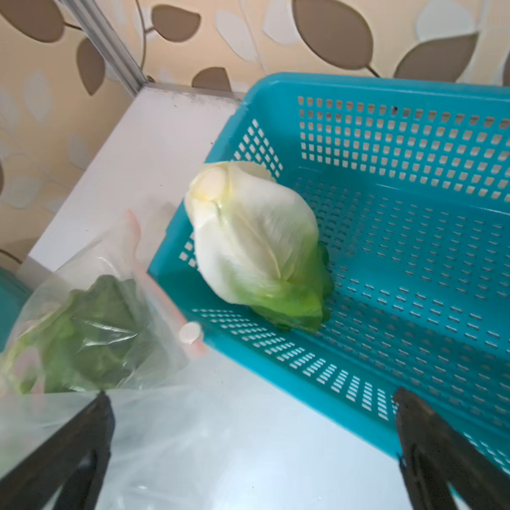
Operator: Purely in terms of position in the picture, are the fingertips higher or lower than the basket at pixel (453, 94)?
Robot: lower
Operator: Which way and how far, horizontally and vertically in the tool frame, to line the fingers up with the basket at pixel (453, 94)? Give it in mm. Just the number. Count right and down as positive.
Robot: [+165, -89]
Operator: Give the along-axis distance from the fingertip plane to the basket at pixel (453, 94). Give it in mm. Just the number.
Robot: 201
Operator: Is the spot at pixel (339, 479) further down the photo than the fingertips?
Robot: yes
